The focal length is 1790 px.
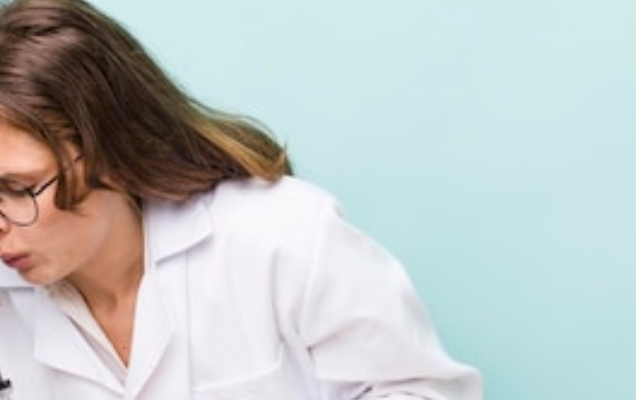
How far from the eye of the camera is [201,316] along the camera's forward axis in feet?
7.24

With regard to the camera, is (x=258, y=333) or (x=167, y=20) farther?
(x=167, y=20)

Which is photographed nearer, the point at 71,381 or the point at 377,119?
the point at 71,381

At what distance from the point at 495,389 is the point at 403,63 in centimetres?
52

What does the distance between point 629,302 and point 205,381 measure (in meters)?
0.80

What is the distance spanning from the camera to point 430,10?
2648 mm

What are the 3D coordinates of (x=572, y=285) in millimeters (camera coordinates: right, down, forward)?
(382, 129, 2710)

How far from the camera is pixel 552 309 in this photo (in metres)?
2.72

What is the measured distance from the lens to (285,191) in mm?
2251

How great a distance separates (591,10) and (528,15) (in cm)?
9

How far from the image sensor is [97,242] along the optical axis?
2.16 m

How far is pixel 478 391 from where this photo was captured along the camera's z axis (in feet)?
7.22

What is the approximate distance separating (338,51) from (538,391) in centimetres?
60

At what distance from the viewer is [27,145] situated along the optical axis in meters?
2.04

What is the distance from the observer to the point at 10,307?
227cm

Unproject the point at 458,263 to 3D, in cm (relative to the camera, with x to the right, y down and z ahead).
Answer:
(21, 10, 271)

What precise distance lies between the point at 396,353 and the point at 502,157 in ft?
2.02

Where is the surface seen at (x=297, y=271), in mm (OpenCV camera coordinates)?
(-25, 86, 2171)

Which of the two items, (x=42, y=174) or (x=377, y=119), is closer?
(x=42, y=174)

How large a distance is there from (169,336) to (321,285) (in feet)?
0.66

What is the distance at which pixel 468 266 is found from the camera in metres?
2.71
